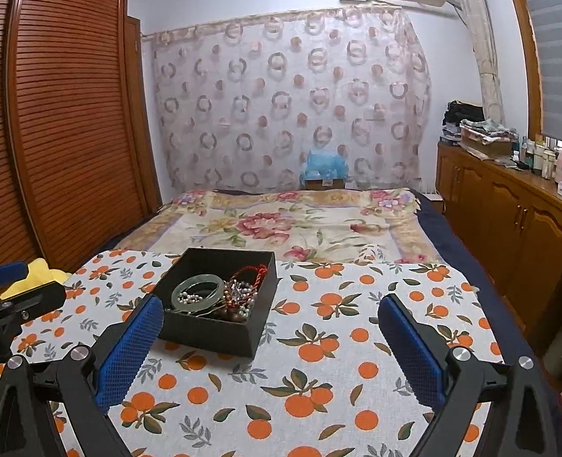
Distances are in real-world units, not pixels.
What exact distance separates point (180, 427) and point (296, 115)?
2.092m

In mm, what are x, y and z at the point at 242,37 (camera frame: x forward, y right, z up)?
(1709, -289, 1514)

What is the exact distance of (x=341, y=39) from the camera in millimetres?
1633

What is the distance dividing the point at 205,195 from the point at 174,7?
1829 millimetres

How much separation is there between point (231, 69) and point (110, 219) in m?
1.506

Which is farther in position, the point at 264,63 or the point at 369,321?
the point at 264,63

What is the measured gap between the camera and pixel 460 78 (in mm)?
1565

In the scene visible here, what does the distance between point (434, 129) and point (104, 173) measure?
2.313m

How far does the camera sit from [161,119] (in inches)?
80.97

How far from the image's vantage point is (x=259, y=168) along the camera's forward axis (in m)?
2.177

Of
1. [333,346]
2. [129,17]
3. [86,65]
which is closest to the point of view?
[333,346]

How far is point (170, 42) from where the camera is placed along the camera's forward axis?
5.709 feet

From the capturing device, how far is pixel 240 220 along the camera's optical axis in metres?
1.281

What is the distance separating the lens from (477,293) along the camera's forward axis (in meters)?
0.648

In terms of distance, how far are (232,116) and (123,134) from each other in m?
1.056

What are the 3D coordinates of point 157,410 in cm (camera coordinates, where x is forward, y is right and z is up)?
(19.4, -11.8, -17.8)

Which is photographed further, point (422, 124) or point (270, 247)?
point (422, 124)

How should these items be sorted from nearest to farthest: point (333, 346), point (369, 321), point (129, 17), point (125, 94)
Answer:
point (333, 346) < point (369, 321) < point (125, 94) < point (129, 17)

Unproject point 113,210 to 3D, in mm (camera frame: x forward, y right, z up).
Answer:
(1103, -804, 83)

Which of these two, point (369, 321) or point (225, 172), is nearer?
point (369, 321)

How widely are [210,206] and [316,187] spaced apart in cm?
86.6

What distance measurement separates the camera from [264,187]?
7.351 ft

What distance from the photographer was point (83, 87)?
0.799 meters
